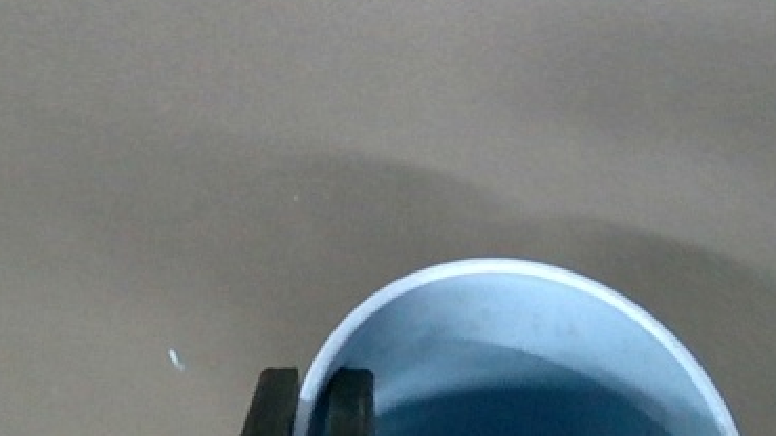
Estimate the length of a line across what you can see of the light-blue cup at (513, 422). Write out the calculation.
True span: about 7.8 cm
Endpoints: (299, 417), (737, 429)
Span in the image = sqrt((737 - 299)^2 + (429 - 417)^2) = 438 px
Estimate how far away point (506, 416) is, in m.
0.191
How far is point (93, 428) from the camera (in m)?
0.298
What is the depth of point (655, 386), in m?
0.158
